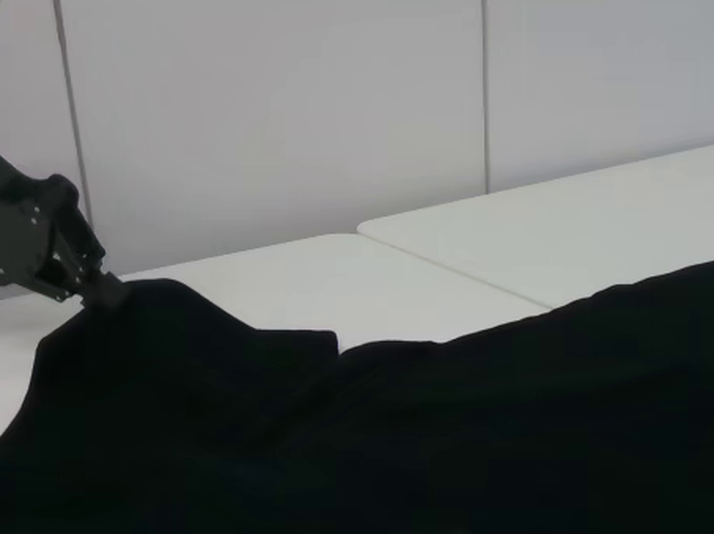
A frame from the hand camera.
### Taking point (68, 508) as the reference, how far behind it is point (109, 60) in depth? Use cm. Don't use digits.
thirty-six centimetres

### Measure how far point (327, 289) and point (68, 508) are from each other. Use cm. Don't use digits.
thirty-two centimetres

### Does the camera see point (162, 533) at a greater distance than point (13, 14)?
nope

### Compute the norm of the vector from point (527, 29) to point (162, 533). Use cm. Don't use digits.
seventy centimetres

